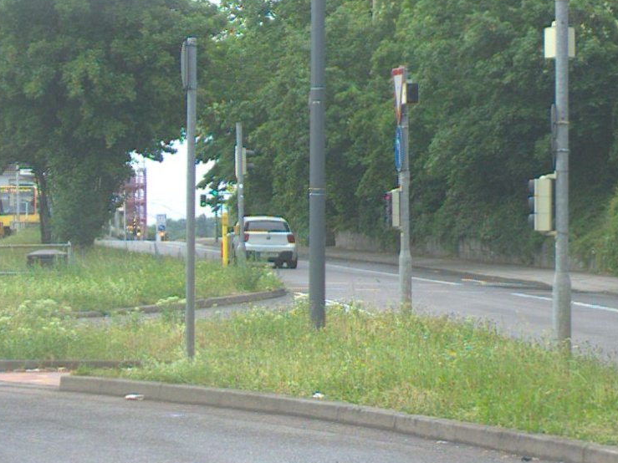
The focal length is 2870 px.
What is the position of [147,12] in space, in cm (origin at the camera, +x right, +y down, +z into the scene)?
(-403, -542, 7149)

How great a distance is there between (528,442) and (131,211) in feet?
180

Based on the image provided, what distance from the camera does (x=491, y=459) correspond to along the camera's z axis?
59.8 ft

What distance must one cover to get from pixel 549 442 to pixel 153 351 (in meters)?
10.5

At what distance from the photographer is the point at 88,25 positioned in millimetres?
71588

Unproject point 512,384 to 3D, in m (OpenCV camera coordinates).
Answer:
(1.53, 1.15, 21.59)

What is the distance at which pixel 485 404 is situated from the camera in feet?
67.8

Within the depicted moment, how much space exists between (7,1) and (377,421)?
5231 cm

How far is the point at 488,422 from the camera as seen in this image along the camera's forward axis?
65.2 feet

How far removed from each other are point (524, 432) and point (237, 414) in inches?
148

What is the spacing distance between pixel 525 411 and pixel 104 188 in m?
53.8

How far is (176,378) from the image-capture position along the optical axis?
24.4m

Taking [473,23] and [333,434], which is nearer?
[333,434]

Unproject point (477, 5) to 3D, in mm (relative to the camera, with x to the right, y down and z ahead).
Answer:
(4425, -5929, 75973)

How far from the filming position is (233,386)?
76.9 ft

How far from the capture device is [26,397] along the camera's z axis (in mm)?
24358

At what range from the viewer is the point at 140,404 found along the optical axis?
23.2 m

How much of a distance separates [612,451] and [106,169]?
5602 cm

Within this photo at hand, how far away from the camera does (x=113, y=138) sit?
239ft
